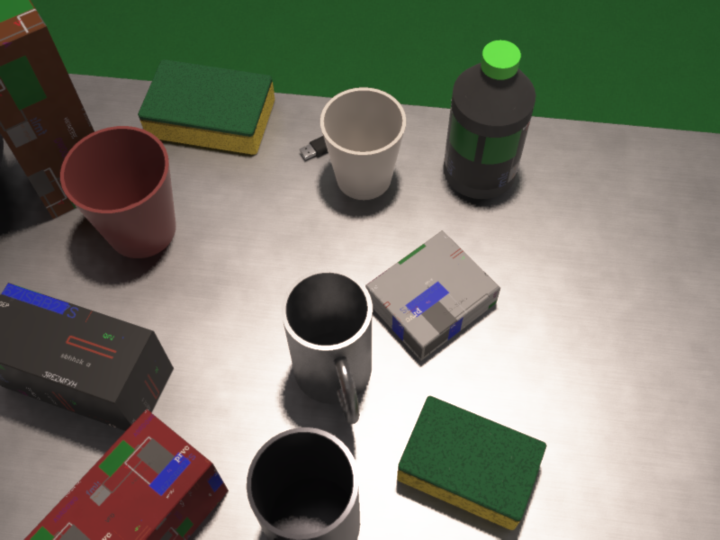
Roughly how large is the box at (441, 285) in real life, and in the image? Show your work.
Physical size: about 9.2 cm
Edge pixels: (389, 326), (473, 261)
Size in pixels = sqrt((473 - 389)^2 + (326 - 261)^2) = 106 px
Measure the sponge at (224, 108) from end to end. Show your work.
Physical size: about 11.8 cm
Edge pixels: (146, 96), (268, 116)
Size in pixels = sqrt((268 - 146)^2 + (116 - 96)^2) = 124 px
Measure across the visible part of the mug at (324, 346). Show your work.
Physical size: about 6.3 cm
Edge pixels: (288, 346), (372, 346)
Size in pixels = 372 - 288 = 84 px
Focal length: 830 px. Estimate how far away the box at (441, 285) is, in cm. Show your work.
Distance from the camera = focal length * physical size / size in pixels = 830 * 9.2 / 106 = 72.0 cm
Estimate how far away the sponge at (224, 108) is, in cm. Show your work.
Distance from the camera = focal length * physical size / size in pixels = 830 * 11.8 / 124 = 79.0 cm
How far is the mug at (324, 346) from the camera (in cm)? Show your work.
Distance from the camera = focal length * physical size / size in pixels = 830 * 6.3 / 84 = 62.2 cm
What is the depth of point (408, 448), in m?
0.621
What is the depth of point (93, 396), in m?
0.604
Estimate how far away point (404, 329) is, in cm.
68.1
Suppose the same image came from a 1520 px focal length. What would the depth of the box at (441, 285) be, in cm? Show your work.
Distance from the camera = focal length * physical size / size in pixels = 1520 * 9.2 / 106 = 131.9 cm
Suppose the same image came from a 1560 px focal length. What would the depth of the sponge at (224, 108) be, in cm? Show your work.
Distance from the camera = focal length * physical size / size in pixels = 1560 * 11.8 / 124 = 148.5 cm
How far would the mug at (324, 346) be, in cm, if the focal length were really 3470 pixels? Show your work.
Distance from the camera = focal length * physical size / size in pixels = 3470 * 6.3 / 84 = 260.2 cm
